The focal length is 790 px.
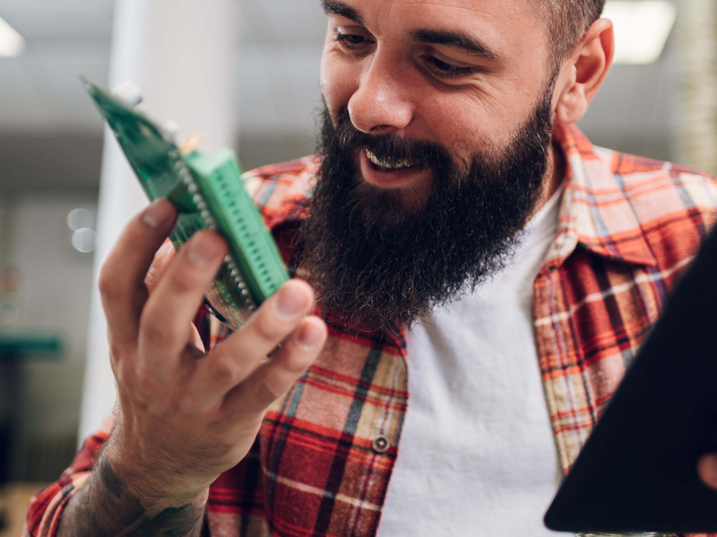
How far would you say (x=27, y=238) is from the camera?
7.85m

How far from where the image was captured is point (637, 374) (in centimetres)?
47

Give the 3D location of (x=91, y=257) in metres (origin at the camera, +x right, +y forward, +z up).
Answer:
(-2.70, 8.18, 0.12)

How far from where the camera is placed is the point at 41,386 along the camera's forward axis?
7.62 metres

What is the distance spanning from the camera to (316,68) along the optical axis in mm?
4926

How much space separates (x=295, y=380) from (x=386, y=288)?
0.41 m

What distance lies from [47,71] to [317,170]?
4620 millimetres

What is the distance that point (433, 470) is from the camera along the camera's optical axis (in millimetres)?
998

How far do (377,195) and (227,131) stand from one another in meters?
2.00

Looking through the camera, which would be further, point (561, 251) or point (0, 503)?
point (0, 503)

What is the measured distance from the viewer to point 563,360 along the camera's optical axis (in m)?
1.03

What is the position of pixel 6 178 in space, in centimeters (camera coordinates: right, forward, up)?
(-316, 733, 82)

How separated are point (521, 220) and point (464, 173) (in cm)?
15

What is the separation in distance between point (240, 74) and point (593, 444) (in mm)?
4806

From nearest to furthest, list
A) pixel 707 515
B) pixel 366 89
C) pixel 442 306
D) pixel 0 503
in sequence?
pixel 707 515 < pixel 366 89 < pixel 442 306 < pixel 0 503

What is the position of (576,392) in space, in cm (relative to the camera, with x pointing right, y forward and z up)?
(29, 101, -16)

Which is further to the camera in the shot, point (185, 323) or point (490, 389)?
point (490, 389)

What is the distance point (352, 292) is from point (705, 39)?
1774 millimetres

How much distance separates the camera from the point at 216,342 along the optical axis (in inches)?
40.7

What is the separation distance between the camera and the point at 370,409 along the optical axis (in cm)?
101

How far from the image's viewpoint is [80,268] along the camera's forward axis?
7846 millimetres

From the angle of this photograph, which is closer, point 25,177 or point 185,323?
point 185,323

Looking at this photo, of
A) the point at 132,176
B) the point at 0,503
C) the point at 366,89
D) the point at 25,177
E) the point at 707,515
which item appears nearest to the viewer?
the point at 707,515
